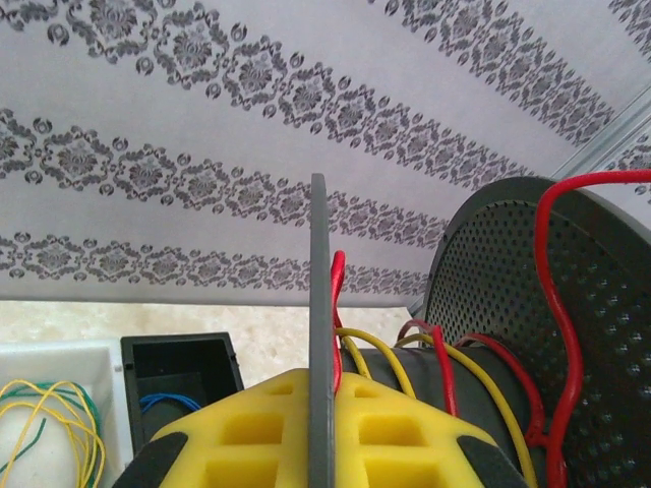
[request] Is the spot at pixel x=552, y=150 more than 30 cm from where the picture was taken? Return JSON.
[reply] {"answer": true}
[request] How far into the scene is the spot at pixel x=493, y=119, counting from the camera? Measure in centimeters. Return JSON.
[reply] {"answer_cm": 53}
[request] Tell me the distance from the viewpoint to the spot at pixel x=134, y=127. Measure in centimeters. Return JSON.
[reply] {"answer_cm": 36}
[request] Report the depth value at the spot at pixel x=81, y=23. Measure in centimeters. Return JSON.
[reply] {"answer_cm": 29}
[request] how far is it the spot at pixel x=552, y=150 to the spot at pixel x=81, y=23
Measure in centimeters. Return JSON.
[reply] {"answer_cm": 65}
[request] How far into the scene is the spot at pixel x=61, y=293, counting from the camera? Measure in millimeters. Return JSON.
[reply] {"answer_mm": 470}
